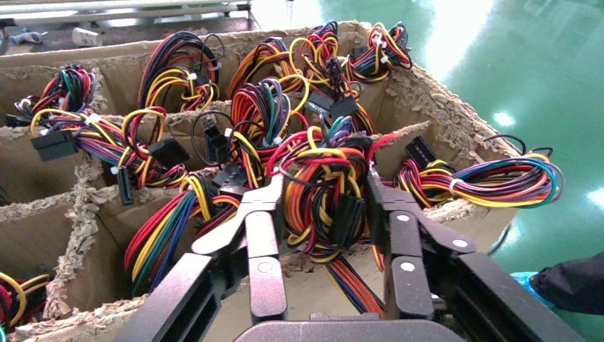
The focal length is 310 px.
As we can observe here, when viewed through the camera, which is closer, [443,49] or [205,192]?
[205,192]

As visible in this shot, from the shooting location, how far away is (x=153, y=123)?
262 mm

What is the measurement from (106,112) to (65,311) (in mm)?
177

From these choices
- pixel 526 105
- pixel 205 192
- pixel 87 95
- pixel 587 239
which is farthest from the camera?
pixel 526 105

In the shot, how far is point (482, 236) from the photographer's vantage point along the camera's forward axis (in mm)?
215

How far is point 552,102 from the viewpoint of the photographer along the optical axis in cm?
178.8

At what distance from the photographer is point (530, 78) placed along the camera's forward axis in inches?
76.87

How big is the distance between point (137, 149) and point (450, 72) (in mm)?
2117

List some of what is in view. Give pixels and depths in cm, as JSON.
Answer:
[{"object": "tray", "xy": [427, 107], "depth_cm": 27.6}]

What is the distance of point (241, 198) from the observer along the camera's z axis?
0.178 meters

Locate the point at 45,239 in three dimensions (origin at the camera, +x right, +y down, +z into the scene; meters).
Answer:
(-0.170, 0.043, 0.203)

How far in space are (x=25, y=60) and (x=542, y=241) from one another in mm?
1476

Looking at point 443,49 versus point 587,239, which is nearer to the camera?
point 587,239

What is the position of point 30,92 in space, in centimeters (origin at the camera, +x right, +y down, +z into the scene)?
(-24.9, -7.5, 28.0)

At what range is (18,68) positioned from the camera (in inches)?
10.62

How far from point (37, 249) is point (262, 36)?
0.874ft

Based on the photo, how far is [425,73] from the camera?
28.3cm

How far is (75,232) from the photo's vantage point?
183 mm
